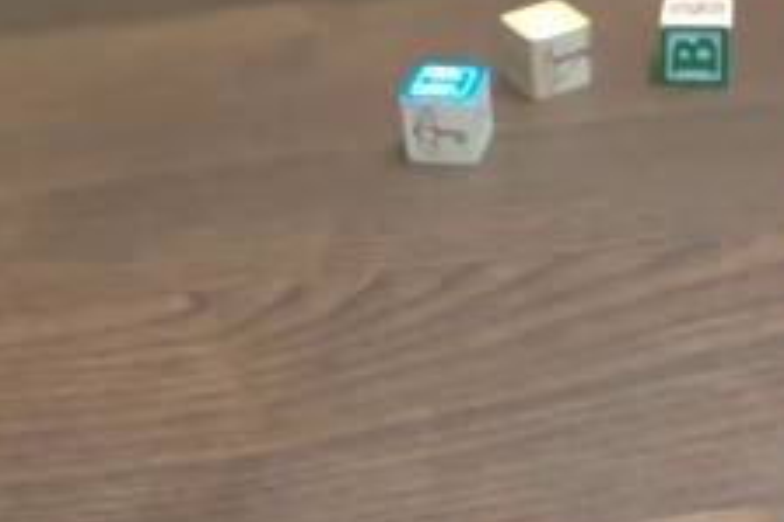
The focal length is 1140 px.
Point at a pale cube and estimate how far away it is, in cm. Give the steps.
Position in the image: (446, 96)
Opposite edges: (446, 64), (446, 162)
Apparent size = 162 - 64 = 98 px
True size ≈ 4.0 cm
Distance from the camera = focal length · true size / apparent size = 1140 · 4.0 / 98 = 46.5 cm
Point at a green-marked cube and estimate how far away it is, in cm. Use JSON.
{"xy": [694, 12], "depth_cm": 49.4}
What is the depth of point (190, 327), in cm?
39.0
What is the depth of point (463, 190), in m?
0.447
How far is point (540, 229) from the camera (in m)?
0.418
